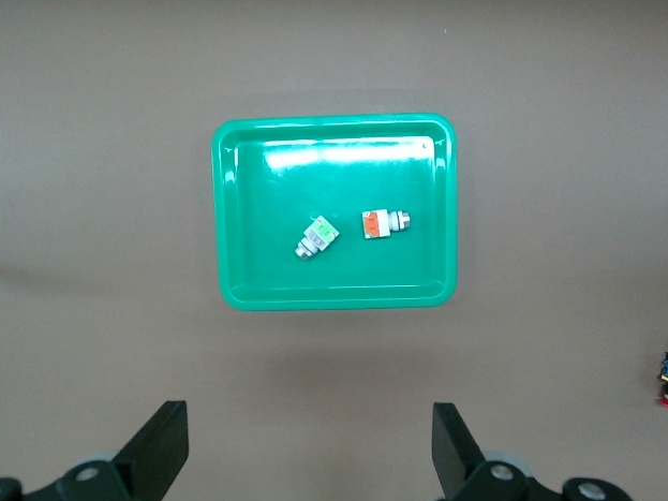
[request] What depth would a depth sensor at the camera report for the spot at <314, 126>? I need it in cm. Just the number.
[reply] 56.3
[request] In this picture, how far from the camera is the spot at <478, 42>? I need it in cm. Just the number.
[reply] 56.5
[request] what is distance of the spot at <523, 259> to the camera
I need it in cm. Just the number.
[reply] 59.1
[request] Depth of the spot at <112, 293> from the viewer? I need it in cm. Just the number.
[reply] 62.2
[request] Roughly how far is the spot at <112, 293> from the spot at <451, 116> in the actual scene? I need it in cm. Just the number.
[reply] 55.8
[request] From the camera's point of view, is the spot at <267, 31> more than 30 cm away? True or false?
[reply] true
